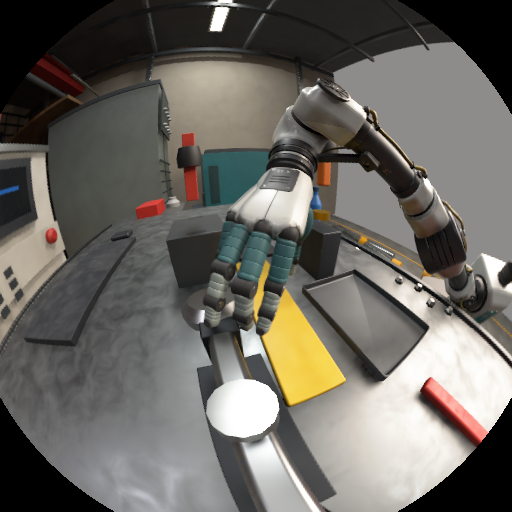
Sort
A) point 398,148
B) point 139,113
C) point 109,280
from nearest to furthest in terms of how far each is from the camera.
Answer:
point 398,148 < point 109,280 < point 139,113

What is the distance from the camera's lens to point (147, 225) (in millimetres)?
973

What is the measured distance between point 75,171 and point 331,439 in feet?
10.685

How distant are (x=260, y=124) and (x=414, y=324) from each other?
4.022 metres

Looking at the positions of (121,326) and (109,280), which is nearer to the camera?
(121,326)

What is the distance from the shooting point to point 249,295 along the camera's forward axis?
127 millimetres

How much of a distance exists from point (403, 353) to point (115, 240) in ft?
3.908

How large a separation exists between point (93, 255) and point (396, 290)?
3.659 feet

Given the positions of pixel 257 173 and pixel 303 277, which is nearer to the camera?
pixel 303 277

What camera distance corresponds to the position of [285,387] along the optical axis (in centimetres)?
18.4

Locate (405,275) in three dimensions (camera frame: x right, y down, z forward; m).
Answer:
(0.453, 0.059, 0.396)

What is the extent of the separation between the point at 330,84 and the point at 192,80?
410.1 cm

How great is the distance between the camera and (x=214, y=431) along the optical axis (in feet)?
0.421

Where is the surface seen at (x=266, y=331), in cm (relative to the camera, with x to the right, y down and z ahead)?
(0.9, 6.7, 14.7)

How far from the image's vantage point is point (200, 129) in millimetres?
2699

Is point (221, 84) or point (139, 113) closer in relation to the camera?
point (139, 113)

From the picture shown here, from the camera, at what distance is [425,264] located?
201 millimetres

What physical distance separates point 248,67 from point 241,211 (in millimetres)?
4564

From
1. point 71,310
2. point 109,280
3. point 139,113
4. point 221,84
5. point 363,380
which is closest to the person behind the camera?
point 363,380

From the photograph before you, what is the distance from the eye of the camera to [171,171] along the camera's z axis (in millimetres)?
2891

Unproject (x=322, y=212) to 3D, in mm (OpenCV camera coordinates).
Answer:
(156, -102, 384)

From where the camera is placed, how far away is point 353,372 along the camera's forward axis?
0.650 feet

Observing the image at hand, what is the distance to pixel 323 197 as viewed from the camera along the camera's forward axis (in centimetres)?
427.1
